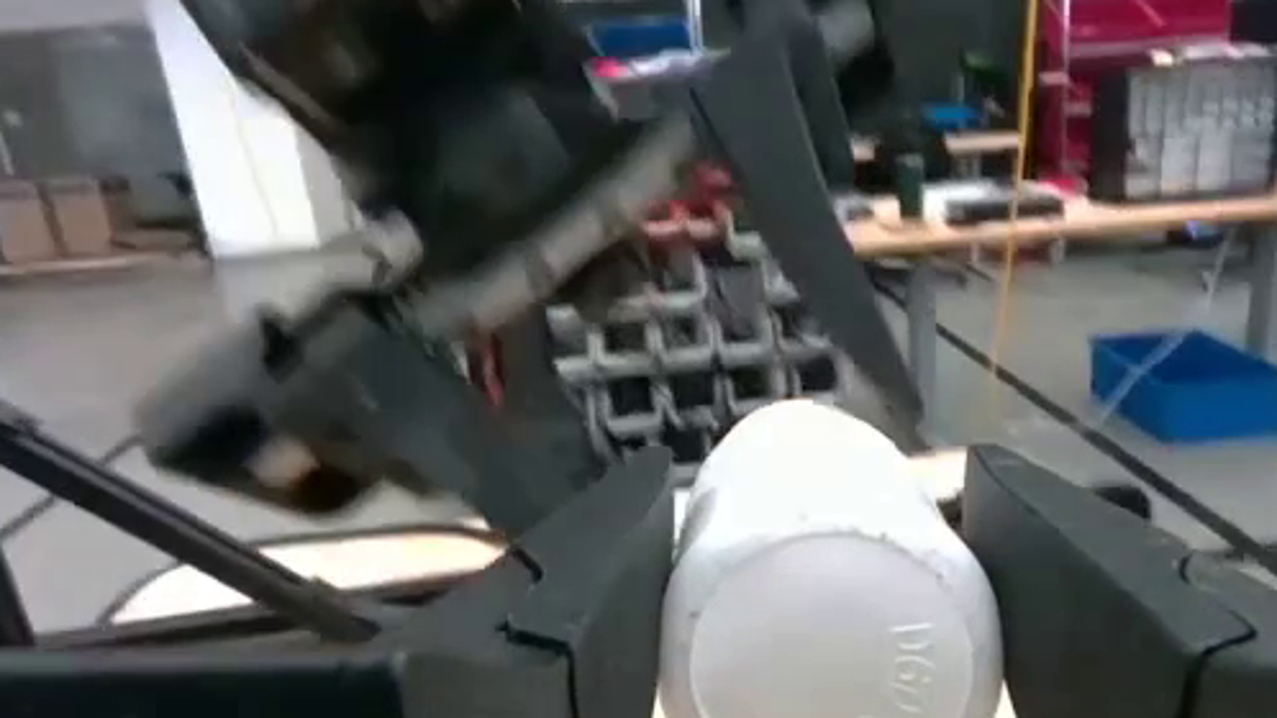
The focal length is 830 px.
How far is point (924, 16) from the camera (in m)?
4.746
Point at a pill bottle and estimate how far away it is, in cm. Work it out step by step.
Pixel: (814, 578)
Edge pixels: (665, 597), (993, 597)
Size in pixels = 993 - 665 = 328 px
Real size ~ 3.5 cm
Distance = focal length * real size / size in pixels = 830 * 3.5 / 328 = 8.9 cm
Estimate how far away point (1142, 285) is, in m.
4.296
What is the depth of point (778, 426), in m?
0.113
